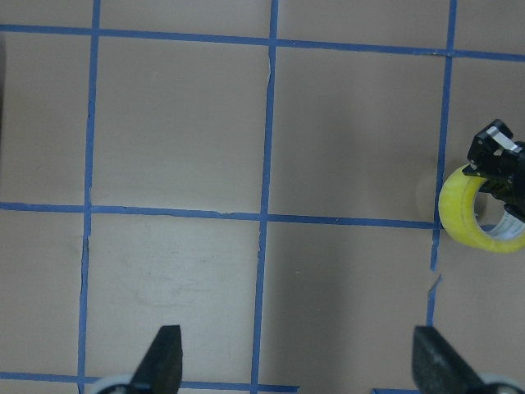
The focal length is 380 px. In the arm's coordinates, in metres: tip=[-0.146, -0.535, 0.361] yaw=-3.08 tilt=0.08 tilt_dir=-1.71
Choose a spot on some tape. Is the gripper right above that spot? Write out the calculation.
Tape: pixel (505, 238)
Spot straight below the gripper: (269, 233)
Offset right in the picture ≈ 0.281 m
Offset up in the picture ≈ 0.000 m
Picture right, in the arm's axes = (cos(yaw), sin(yaw)) = (cos(-3.08), sin(-3.08)) = (-0.998, -0.062)
Picture up, in the arm's axes = (-sin(yaw), cos(yaw)) = (0.062, -0.998)
Move = offset right * picture right + offset up * picture up = 0.281 * (-0.998, -0.062) + 0.000 * (0.062, -0.998) = (-0.280, -0.017) m
Target = tip + move = (-0.146, -0.535) + (-0.280, -0.017) = (-0.426, -0.552) m
Length of the move = sqrt((-0.280)^2 + (-0.017)^2) = 0.281 m
Lined up (within 0.02 m)? 0.281 >= 0.02, so no
